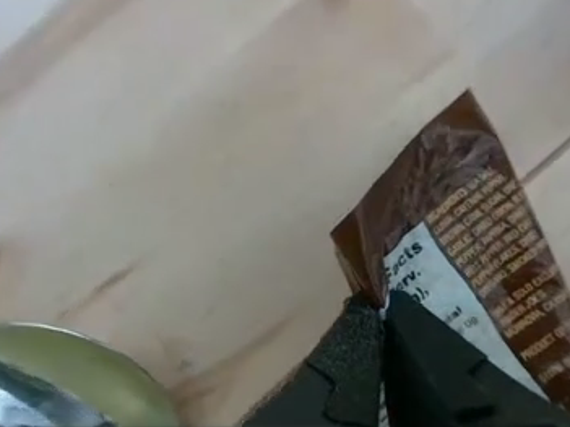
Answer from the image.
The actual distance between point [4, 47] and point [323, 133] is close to 0.100 m.
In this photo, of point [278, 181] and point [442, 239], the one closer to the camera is point [442, 239].
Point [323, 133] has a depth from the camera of 0.157 m.
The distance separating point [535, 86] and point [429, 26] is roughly 0.037 m.
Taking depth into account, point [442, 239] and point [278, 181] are 0.060 m apart.
